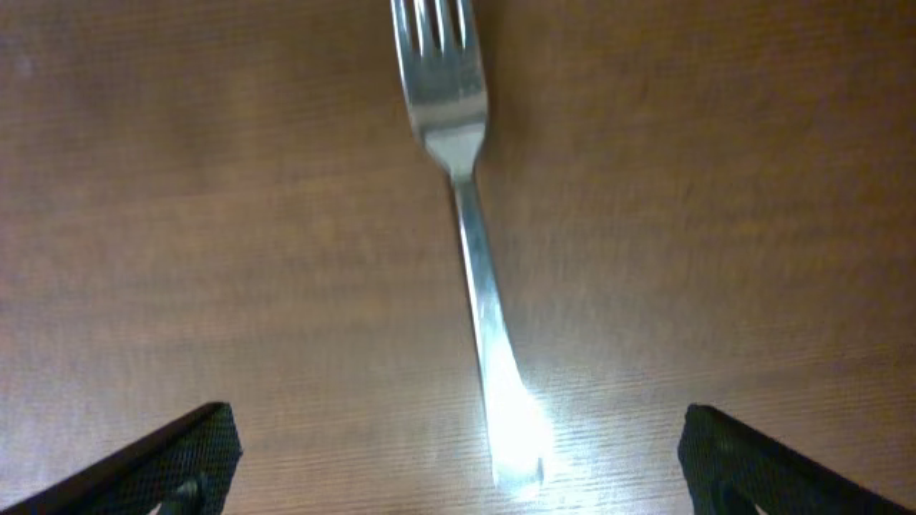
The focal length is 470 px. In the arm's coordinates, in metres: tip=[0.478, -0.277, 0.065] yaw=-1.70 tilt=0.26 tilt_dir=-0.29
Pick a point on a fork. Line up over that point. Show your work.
Fork: at (444, 83)
Spot straight below the gripper: (446, 320)
Offset right in the image ≈ -0.001 m
Offset up in the image ≈ 0.079 m
Image right, in the arm's axes = (cos(yaw), sin(yaw)) = (cos(-1.70), sin(-1.70)) = (-0.129, -0.992)
Image up, in the arm's axes = (-sin(yaw), cos(yaw)) = (0.992, -0.129)
Move = offset right · image right + offset up · image up = -0.001 · (-0.129, -0.992) + 0.079 · (0.992, -0.129) = (0.078, -0.009) m
Goal = tip + move = (0.478, -0.277) + (0.078, -0.009) = (0.556, -0.286) m
Distance to move = √(0.078² + (-0.009)²) = 0.079 m
Lined up to begin with (within 0.02 m)? 0.079 ≥ 0.02, so no
